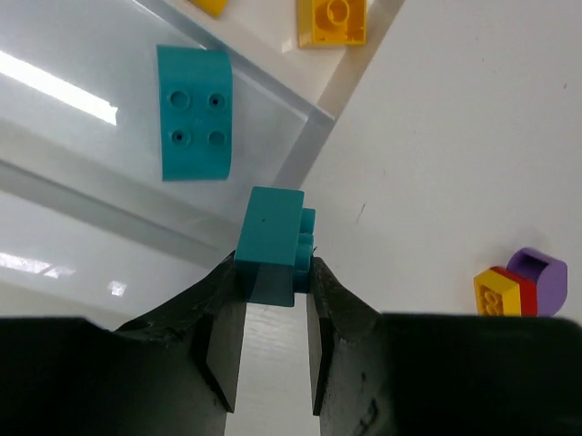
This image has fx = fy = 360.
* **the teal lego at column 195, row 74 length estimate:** 6 cm.
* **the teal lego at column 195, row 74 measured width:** 3 cm.
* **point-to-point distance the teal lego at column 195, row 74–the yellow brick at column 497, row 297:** 30 cm.
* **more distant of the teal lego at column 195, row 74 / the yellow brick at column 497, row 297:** The yellow brick.
